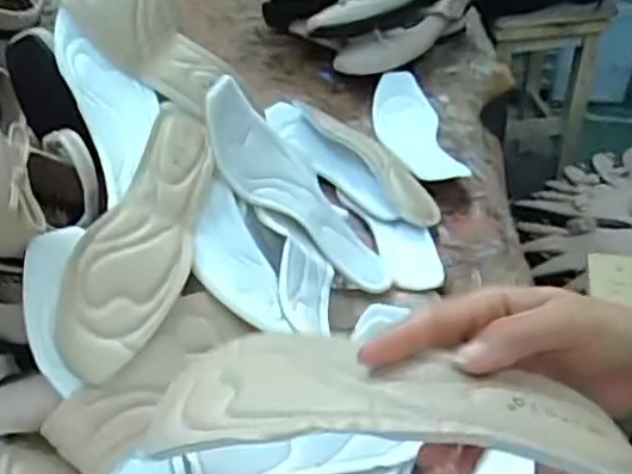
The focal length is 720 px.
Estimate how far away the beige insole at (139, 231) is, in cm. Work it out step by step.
Edge pixels: (207, 134), (66, 366)
Actual size ≈ 19.6 cm
Size in the image = √((207 - 66)² + (366 - 134)²) = 271 px
Distance = focal length × actual size / size in the image = 720 × 19.6 / 271 = 52.1 cm
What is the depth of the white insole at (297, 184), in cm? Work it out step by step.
Edge pixels: (207, 92), (383, 292)
Actual size ≈ 22.2 cm
Size in the image = √((383 - 207)² + (292 - 92)²) = 266 px
Distance = focal length × actual size / size in the image = 720 × 22.2 / 266 = 60.1 cm
